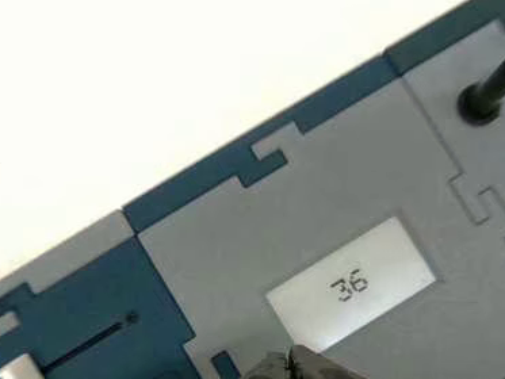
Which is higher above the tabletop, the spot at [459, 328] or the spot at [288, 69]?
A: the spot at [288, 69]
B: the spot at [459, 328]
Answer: B
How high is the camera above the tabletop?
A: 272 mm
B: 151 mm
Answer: A
